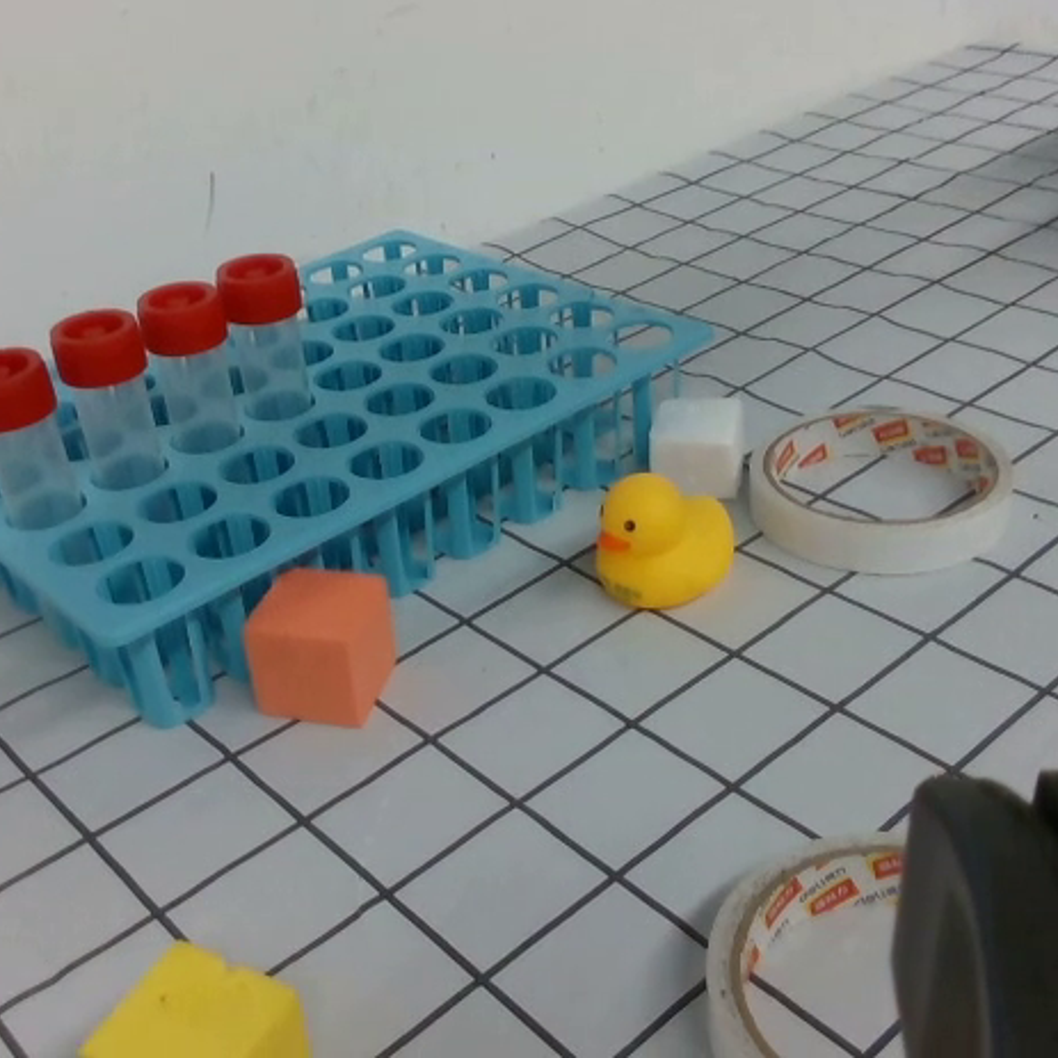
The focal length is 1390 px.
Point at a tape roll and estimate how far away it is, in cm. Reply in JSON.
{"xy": [821, 533], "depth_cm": 49.4}
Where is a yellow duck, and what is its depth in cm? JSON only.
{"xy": [668, 544], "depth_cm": 47.4}
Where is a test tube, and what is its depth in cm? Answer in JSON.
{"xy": [3, 385], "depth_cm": 44.7}
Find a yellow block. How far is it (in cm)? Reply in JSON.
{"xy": [195, 1006], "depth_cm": 31.1}
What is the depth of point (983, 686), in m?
0.431
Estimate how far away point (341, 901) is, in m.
0.374
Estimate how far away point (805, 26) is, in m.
0.956
